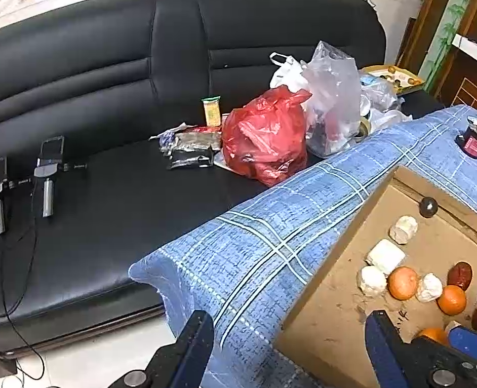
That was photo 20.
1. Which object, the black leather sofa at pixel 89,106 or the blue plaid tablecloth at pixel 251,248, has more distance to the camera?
the black leather sofa
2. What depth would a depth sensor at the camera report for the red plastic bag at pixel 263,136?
30.4 inches
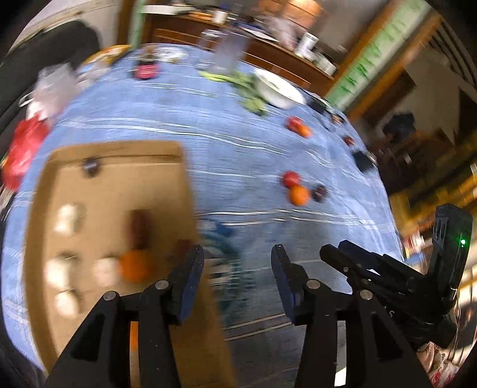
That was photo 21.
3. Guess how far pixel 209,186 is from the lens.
10.0 inches
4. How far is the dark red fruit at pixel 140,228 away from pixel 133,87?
12.8 inches
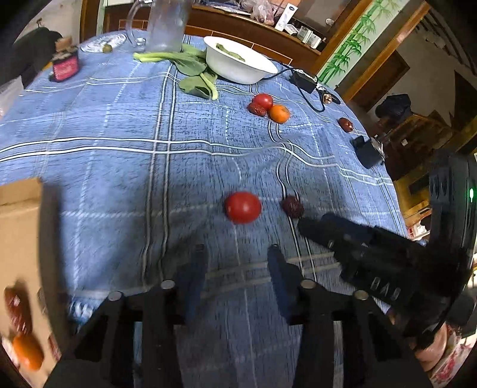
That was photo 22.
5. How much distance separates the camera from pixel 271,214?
7.5 inches
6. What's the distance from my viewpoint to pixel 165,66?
9.5 inches
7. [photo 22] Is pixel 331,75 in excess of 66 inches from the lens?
no
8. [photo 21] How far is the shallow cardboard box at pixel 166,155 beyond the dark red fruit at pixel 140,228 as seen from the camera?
2.4 inches
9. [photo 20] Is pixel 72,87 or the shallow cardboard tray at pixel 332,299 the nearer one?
the shallow cardboard tray at pixel 332,299
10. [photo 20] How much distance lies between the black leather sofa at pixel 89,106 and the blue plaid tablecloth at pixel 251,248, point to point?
32.8 inches
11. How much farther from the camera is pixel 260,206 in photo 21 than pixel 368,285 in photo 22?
7.6 inches
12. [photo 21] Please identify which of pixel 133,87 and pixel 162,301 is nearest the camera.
pixel 162,301
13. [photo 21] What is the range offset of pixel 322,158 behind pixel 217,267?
7.7 inches
